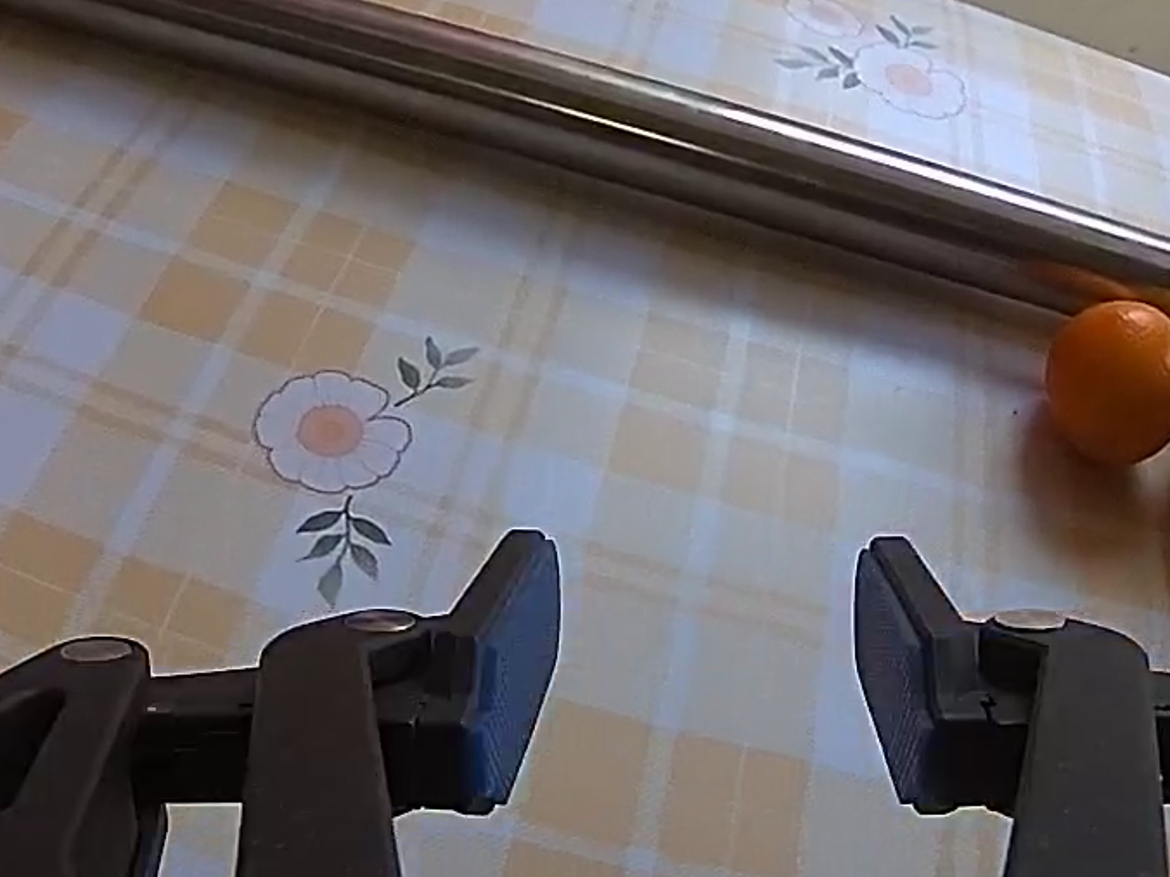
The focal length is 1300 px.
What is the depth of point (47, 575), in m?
0.207
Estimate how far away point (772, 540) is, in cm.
25.9
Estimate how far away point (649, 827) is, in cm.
20.6
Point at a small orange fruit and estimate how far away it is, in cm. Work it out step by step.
Pixel: (1122, 365)
Edges: (1095, 460), (1139, 301)
Size in the image = sqrt((1139 - 1095)**2 + (460 - 301)**2) = 165 px
True size ~ 3.8 cm
Depth = focal length * true size / size in the image = 1300 * 3.8 / 165 = 29.9 cm
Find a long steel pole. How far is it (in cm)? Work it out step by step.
Pixel: (670, 146)
Edges: (762, 229), (794, 120)
Size in the image = sqrt((794 - 762)**2 + (229 - 120)**2) = 114 px
True size ~ 2.8 cm
Depth = focal length * true size / size in the image = 1300 * 2.8 / 114 = 31.9 cm
